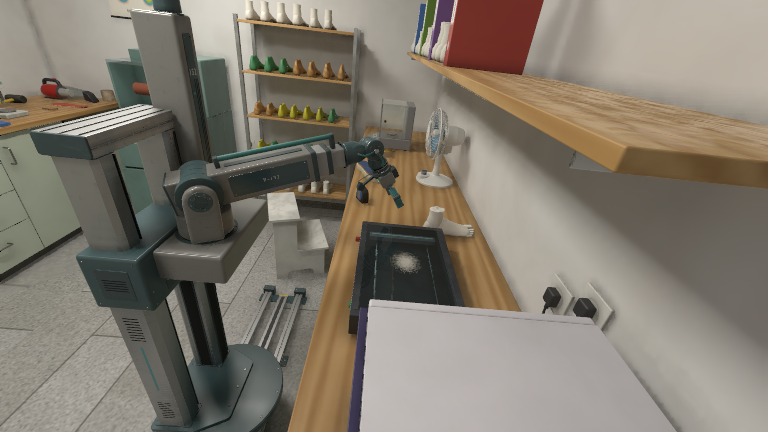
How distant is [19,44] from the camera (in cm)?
236.6

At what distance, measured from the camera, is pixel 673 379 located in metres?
0.475

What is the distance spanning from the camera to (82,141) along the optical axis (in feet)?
2.058

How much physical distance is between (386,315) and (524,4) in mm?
847

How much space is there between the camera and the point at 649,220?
21.34 inches

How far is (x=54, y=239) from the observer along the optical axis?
219.0 cm

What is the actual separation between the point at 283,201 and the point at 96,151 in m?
1.538

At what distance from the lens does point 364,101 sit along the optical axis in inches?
106.22

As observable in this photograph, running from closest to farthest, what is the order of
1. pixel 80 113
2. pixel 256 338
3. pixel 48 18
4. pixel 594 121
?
pixel 594 121 → pixel 256 338 → pixel 80 113 → pixel 48 18

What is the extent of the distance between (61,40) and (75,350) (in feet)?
8.140

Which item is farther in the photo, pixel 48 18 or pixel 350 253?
pixel 48 18

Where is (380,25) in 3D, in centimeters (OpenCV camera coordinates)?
(-2.7, -147.9, 242.6)

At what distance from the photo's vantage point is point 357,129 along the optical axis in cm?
281.5

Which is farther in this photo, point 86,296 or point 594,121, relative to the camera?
point 86,296

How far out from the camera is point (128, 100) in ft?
7.867

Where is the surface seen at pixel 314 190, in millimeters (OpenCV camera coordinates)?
(-616, -226, 2770)

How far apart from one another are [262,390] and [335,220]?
6.086 ft

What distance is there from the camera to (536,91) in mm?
464

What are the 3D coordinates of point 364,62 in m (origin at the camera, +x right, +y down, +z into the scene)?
(-0.159, -1.253, 2.552)

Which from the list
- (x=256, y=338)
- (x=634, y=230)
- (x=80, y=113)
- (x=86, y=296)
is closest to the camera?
(x=634, y=230)

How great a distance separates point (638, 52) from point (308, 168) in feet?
2.615

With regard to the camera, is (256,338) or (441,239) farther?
(256,338)

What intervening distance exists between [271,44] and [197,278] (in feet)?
7.541
